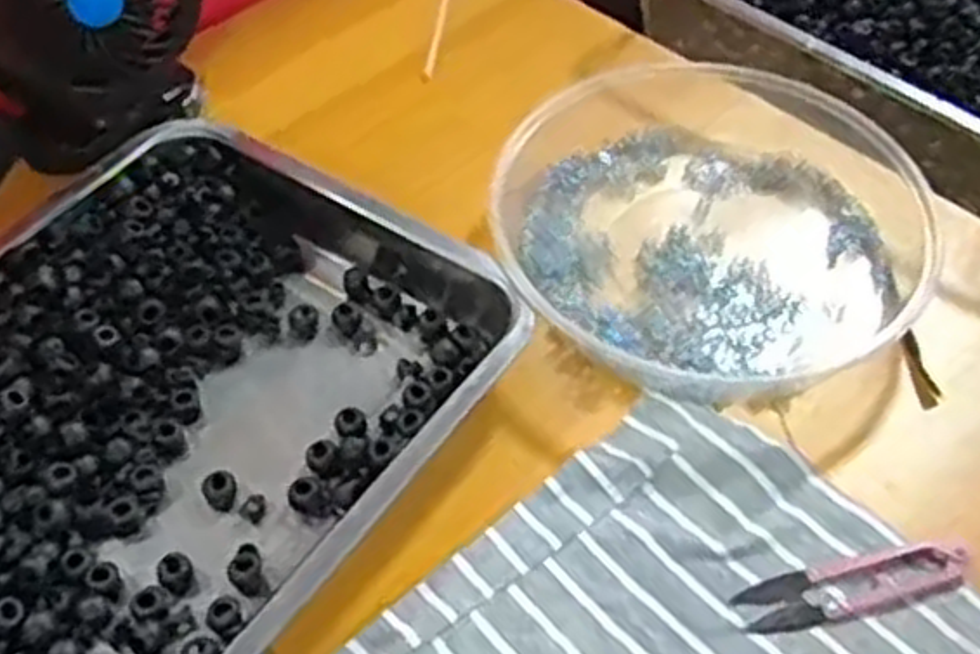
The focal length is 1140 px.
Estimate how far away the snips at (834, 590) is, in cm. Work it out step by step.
Endpoints: (733, 607), (967, 557)
Actual size: about 10.1 cm
Apparent size = sqrt((967 - 733)^2 + (607 - 557)^2) = 239 px
Distance = focal length * actual size / apparent size = 1140 * 10.1 / 239 = 48.2 cm
